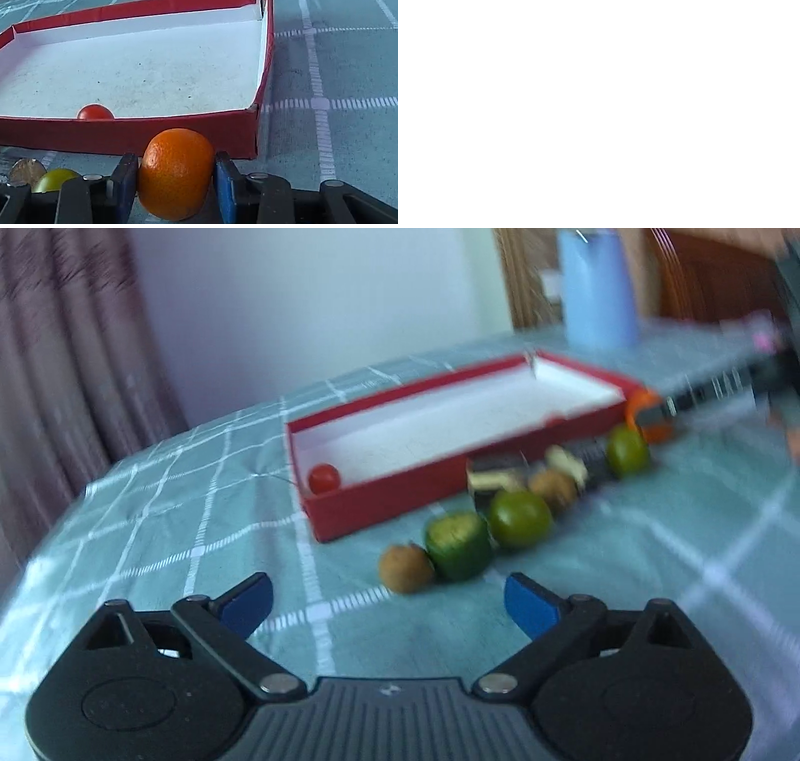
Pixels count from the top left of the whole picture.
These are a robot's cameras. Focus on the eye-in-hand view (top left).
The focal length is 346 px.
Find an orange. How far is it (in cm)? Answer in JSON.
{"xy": [176, 173], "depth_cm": 12.5}
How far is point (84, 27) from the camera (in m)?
0.390
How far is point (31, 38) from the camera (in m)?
0.416
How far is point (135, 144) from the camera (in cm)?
20.3
